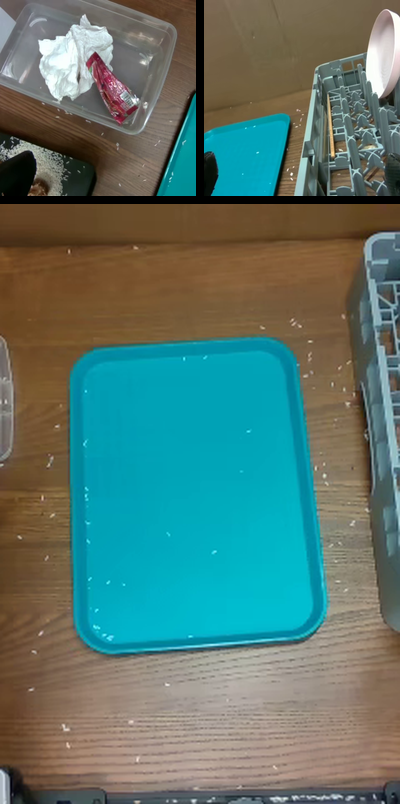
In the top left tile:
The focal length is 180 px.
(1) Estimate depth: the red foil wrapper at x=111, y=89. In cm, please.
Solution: 33.8cm
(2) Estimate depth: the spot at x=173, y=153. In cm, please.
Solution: 32.2cm
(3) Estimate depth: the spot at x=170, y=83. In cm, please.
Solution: 35.7cm
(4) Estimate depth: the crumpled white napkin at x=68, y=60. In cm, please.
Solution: 36.0cm
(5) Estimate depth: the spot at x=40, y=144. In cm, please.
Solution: 36.8cm
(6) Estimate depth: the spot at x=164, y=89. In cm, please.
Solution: 35.8cm
